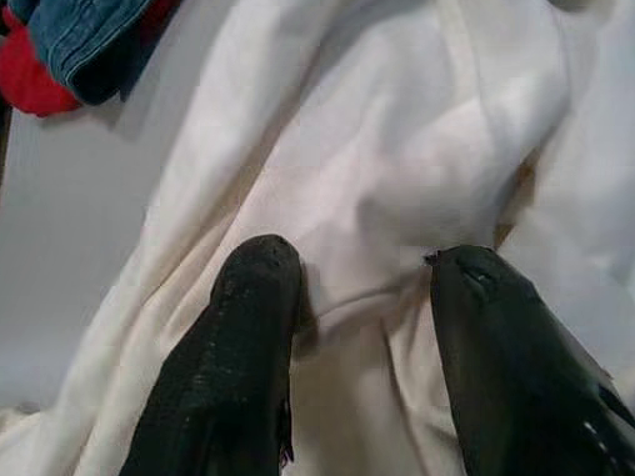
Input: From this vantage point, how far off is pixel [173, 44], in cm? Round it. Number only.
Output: 30
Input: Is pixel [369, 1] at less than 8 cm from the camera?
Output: no
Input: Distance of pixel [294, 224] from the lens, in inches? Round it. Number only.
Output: 4
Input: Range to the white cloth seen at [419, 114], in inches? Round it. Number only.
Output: 4
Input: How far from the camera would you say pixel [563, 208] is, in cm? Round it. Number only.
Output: 10
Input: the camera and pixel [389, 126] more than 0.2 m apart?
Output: no
